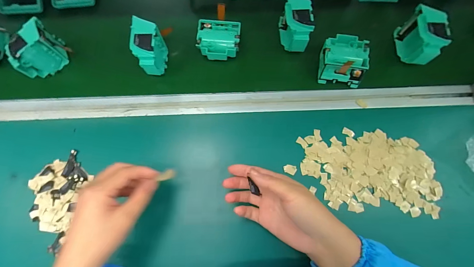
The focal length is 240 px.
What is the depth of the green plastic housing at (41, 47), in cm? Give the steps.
Edges: (19, 28), (61, 70)
Real size ≈ 10.0 cm
Size in the image = √((61 - 19)² + (70 - 28)²) = 59 px
Depth = focal length × real size / size in the image = 240 × 10.0 / 59 = 40.7 cm
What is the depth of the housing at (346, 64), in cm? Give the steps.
Edges: (350, 35), (351, 88)
Real size ≈ 9.4 cm
Size in the image = √((351 - 350)² + (88 - 35)²) = 53 px
Depth = focal length × real size / size in the image = 240 × 9.4 / 53 = 42.6 cm
